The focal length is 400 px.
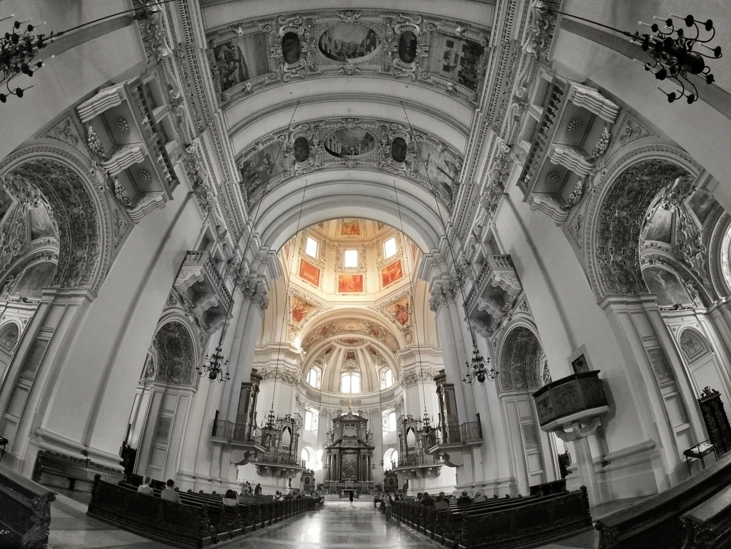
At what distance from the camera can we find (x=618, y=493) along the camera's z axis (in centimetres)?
683

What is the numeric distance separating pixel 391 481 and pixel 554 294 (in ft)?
67.9

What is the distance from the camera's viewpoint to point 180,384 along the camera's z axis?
444 inches

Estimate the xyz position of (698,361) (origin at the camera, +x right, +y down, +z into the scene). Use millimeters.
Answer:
(9128, 2391, 11477)

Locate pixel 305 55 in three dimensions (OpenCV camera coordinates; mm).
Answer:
(-1775, -6425, 11732)

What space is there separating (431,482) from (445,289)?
36.5ft

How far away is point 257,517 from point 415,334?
62.2 ft

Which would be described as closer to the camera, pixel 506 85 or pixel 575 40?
pixel 575 40

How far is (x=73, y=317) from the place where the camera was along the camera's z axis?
6.90 m

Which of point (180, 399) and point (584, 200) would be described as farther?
point (180, 399)

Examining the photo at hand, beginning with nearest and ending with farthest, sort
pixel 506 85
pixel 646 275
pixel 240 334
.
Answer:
pixel 506 85 < pixel 646 275 < pixel 240 334

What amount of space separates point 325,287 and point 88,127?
2045cm

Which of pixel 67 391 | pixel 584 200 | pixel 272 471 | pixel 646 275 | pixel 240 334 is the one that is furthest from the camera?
pixel 272 471

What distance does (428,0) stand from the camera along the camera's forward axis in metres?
10.1

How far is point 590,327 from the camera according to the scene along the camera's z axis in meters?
7.72

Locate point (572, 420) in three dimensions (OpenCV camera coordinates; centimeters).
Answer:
(371, 263, 741)

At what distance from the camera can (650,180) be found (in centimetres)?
702

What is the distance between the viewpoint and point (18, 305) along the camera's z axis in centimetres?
1121

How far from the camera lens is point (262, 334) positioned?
2379 cm

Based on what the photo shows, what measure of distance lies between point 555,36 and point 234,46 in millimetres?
7699

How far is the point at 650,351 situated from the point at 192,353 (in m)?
10.8

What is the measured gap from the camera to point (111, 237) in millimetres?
7738
